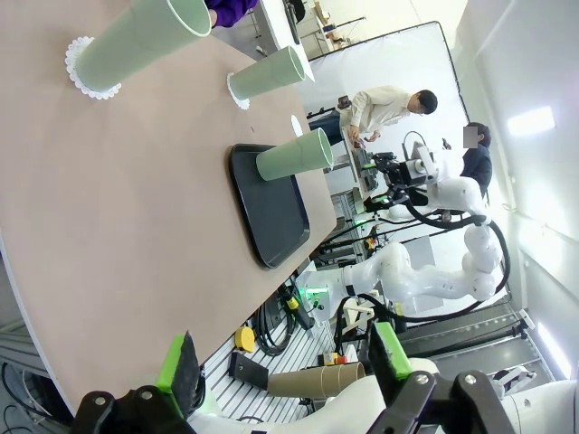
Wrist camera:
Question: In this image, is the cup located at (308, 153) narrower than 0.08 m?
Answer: Yes

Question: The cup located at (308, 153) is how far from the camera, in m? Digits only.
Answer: 0.651

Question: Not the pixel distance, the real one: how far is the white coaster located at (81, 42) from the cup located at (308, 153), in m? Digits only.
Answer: 0.463

